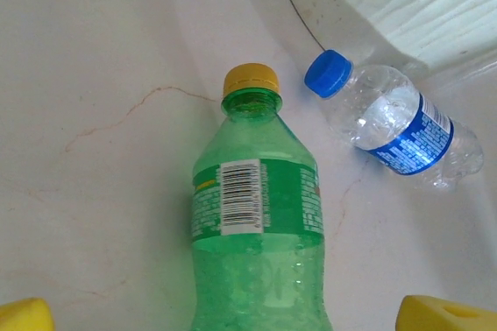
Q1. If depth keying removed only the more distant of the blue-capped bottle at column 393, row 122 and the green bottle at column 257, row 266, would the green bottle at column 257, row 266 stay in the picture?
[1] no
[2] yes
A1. 2

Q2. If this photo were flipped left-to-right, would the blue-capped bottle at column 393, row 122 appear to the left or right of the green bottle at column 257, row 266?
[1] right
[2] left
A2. 2

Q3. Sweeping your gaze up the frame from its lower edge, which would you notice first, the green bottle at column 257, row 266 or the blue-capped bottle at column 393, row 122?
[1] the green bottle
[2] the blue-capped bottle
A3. 1

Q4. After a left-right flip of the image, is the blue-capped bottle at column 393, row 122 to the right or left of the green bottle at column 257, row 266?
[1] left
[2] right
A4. 1

